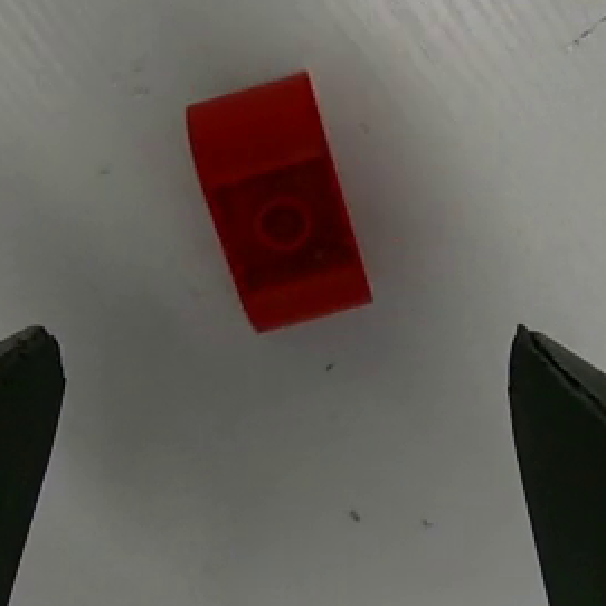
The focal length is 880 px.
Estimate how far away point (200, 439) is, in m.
0.26
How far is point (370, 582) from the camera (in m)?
0.28
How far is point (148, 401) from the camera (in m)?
0.25
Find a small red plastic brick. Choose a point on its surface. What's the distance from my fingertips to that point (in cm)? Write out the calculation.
Where the fingertips would meet: at (283, 348), depth ≈ 14.9 cm
Small red plastic brick: at (258, 137), depth ≈ 21.0 cm
Forward = object depth - fingertip depth = 21.0 - 14.9 = 6.1 cm
Right of the fingertips ≈ -0.9 cm
Down from the fingertips ≈ -4.3 cm
Straight-line distance = √(forward² + right² + down²) = √(6.1² + (-0.9)² + (-4.3)²) = 7.5 cm
